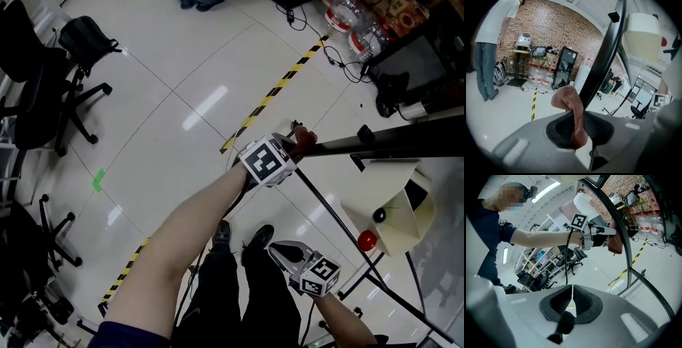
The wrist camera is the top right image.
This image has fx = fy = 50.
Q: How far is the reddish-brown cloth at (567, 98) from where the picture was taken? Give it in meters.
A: 0.088
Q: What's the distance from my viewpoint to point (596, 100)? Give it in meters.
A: 1.462
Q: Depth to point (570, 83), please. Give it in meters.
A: 1.391
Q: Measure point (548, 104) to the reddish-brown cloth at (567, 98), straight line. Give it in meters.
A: 0.829
